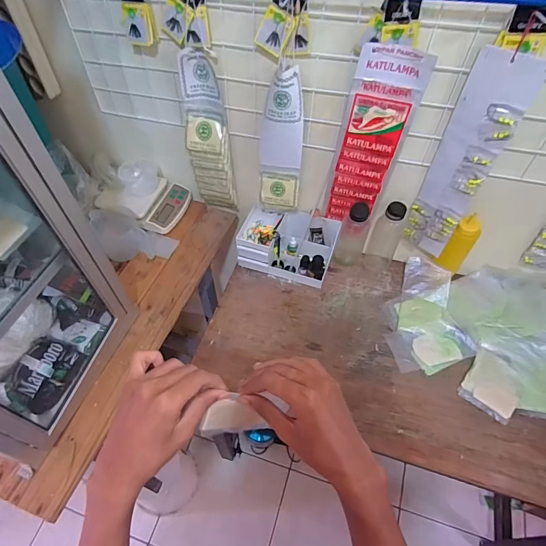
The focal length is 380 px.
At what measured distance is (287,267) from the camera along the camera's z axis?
0.99 m

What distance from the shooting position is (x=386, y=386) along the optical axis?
2.678ft

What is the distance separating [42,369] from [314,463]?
0.52 metres

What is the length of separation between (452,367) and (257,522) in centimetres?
91.2

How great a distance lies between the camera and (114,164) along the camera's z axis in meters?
0.93

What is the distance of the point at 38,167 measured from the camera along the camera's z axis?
488 mm

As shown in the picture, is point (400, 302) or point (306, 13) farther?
point (400, 302)

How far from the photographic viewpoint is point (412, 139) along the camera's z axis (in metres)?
0.78

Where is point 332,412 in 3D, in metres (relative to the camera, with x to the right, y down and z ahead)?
(0.056, 0.137, 0.361)

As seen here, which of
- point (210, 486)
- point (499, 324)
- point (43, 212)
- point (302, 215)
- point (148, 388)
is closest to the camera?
point (148, 388)

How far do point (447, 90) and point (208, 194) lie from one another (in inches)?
21.45

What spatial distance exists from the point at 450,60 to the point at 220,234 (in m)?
0.56

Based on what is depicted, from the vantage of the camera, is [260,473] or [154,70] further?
[260,473]

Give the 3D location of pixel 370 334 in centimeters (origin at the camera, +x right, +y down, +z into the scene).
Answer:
(22.3, 14.9, 90.4)

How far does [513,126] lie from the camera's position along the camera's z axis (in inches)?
26.27

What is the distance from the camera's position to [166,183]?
3.317 feet

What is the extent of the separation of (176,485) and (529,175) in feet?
4.48

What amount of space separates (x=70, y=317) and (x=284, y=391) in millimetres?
558

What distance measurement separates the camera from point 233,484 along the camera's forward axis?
52.14 inches

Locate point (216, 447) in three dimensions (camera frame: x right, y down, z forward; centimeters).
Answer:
(-21.9, 67.0, 137.2)

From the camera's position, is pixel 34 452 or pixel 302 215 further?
pixel 302 215

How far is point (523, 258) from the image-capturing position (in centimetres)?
91.7

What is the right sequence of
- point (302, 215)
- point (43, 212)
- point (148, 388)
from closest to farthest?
1. point (148, 388)
2. point (43, 212)
3. point (302, 215)
